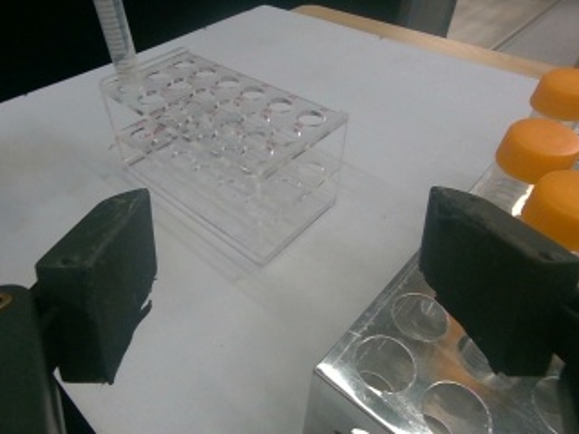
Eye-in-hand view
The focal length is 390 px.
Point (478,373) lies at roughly 5.0 in from the camera.
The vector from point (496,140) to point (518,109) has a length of 2.5 in.
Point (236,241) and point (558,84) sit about 7.2 in from each other.
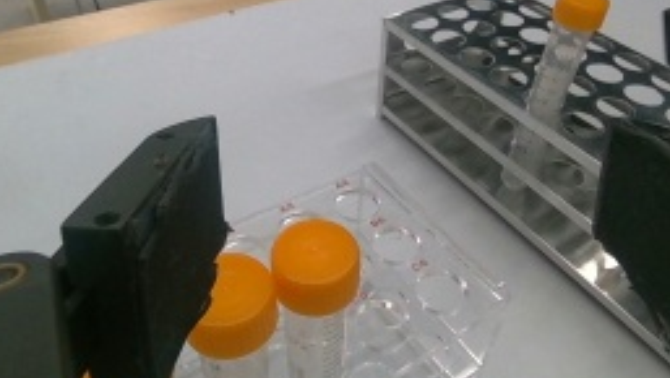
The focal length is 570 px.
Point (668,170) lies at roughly 3.1 in from the camera.
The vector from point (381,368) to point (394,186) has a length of 3.0 in.
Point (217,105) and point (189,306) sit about 12.2 in from each other.
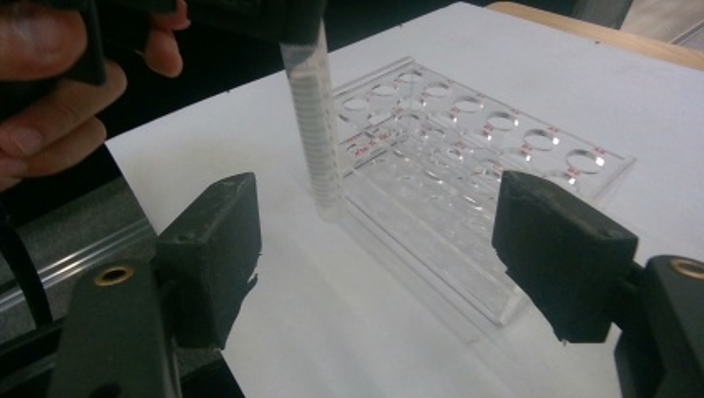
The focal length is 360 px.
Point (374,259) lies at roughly 9.0 in from the camera.
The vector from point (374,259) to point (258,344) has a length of 3.3 in.
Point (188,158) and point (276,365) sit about 7.9 in from each other.
